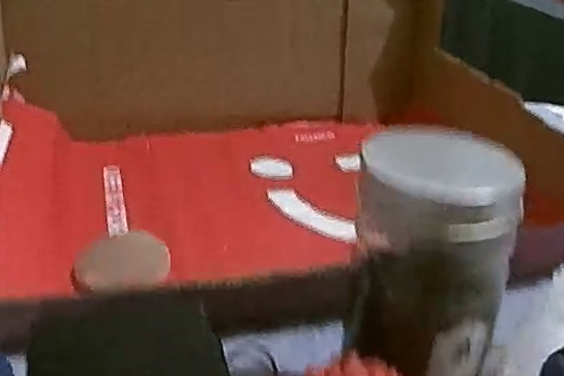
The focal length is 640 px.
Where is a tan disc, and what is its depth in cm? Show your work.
Location: (131, 257)
Edge pixels: (73, 266), (169, 255)
Apparent size = √((169 − 73)² + (266 − 255)²) = 97 px
True size ≈ 5.4 cm
Distance from the camera = focal length × true size / apparent size = 640 × 5.4 / 97 = 35.6 cm
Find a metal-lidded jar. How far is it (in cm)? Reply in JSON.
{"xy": [442, 196], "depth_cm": 18.4}
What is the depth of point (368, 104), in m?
0.56
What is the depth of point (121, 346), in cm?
20.6
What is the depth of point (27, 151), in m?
0.42
